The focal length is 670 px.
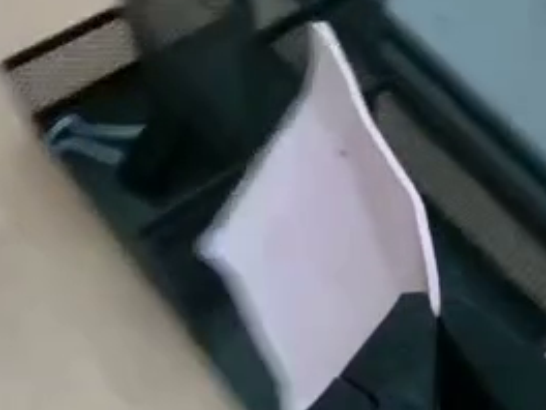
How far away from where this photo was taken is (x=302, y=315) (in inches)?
6.47

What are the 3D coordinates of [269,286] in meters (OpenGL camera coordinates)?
(0.000, -0.021, -0.176)

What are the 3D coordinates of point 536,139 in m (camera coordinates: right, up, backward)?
(0.537, 0.133, -1.305)

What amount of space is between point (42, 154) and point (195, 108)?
7.1 cm

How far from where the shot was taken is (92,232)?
26.6cm

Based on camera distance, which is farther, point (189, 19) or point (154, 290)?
point (154, 290)

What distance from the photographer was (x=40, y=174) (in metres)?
0.281

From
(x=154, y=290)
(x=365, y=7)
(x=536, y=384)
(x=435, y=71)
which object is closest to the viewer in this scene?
(x=536, y=384)

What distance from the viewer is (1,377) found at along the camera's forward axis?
0.779 ft

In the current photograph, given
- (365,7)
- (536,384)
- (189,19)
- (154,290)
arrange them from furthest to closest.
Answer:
(154,290), (189,19), (365,7), (536,384)

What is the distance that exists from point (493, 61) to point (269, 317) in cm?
139.1

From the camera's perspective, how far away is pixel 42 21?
1.075 feet

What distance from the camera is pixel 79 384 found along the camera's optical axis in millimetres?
235

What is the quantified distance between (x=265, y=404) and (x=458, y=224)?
9.9 centimetres

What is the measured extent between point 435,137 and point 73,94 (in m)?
0.149

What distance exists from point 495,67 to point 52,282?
1.335 m

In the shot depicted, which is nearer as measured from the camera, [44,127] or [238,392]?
[238,392]

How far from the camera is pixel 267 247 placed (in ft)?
0.586

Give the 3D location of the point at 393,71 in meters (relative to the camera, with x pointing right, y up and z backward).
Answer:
(0.051, 0.056, -0.276)

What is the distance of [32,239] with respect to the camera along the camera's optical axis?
0.266 m

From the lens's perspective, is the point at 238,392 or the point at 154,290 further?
the point at 154,290

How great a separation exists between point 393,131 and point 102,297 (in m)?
0.129

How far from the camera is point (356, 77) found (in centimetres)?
21.7
